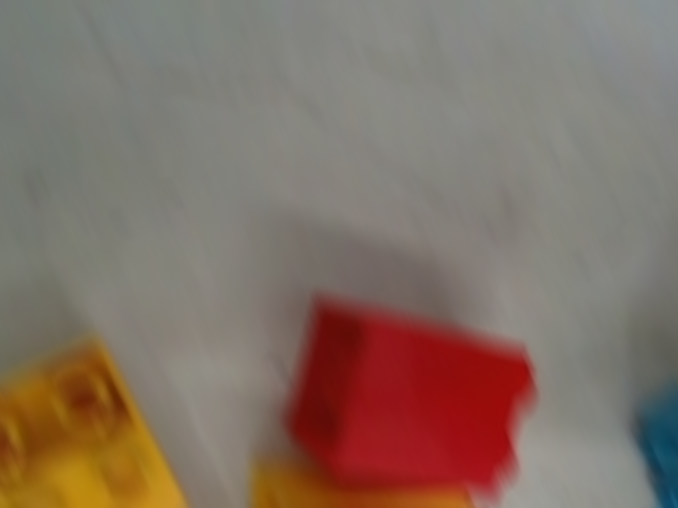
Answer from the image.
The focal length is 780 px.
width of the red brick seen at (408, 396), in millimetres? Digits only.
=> 31
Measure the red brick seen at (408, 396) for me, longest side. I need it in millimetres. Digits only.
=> 49
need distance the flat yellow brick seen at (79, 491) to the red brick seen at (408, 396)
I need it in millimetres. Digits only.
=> 63
